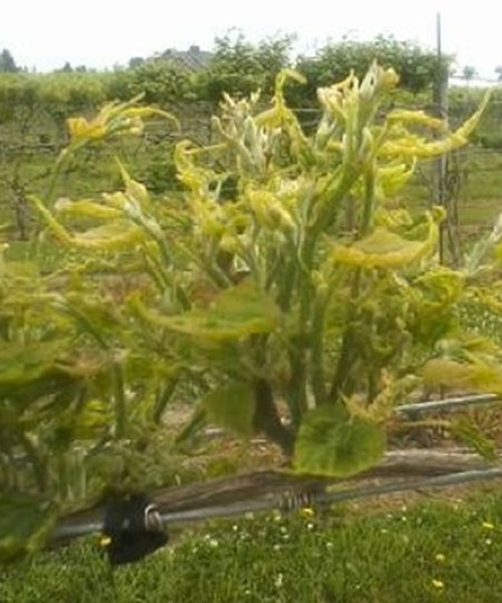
(1) Tell me how long the chlorotic leaf at (225,316) is, end to end. Use feet.
Solution: 0.3 feet
(2) Quick one: depth of the thick vine stem at (271,418)? Use feet.
Solution: 4.6 feet
